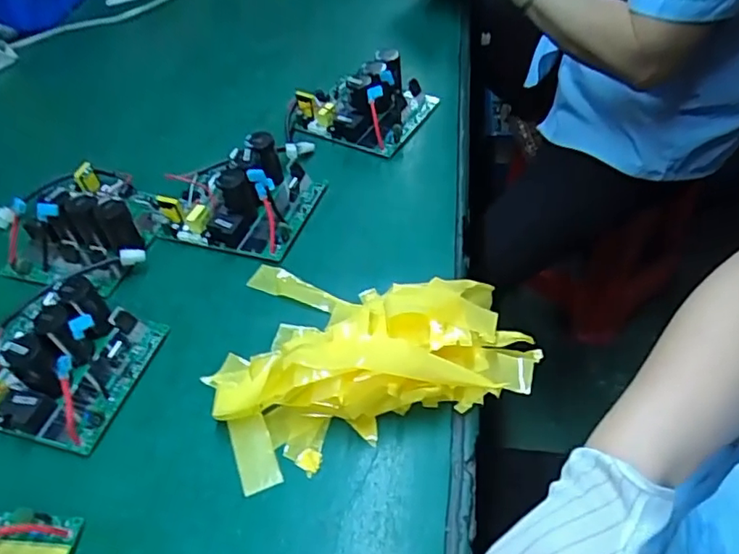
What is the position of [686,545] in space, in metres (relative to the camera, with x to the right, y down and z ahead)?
(0.170, 0.144, 0.300)

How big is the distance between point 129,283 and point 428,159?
332 millimetres

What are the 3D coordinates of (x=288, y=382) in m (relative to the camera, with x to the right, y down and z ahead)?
(-0.057, 0.074, 0.405)

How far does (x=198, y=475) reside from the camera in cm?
42.0

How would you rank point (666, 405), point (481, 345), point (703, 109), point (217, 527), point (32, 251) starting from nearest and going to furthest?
1. point (666, 405)
2. point (217, 527)
3. point (481, 345)
4. point (32, 251)
5. point (703, 109)

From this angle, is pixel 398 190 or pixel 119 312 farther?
pixel 398 190

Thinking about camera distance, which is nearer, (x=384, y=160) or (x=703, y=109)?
(x=384, y=160)

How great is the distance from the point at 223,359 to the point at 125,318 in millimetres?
90

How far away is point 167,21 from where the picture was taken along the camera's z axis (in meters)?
0.99

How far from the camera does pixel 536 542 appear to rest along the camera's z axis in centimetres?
27.3

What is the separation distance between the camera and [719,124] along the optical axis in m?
0.81

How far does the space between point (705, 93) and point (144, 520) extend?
0.85m

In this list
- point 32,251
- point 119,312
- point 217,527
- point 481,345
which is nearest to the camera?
point 217,527

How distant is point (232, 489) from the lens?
0.41 m

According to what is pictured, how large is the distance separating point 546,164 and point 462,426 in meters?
0.60

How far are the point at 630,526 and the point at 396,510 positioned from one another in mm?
168

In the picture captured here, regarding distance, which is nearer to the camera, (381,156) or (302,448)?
(302,448)

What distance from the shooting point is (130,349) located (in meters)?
0.49

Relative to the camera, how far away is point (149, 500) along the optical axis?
16.17 inches

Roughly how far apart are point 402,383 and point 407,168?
0.975ft

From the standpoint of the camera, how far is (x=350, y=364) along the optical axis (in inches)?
15.75

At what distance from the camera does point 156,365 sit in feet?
1.62

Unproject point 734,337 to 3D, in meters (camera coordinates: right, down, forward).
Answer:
(0.206, 0.034, 0.317)
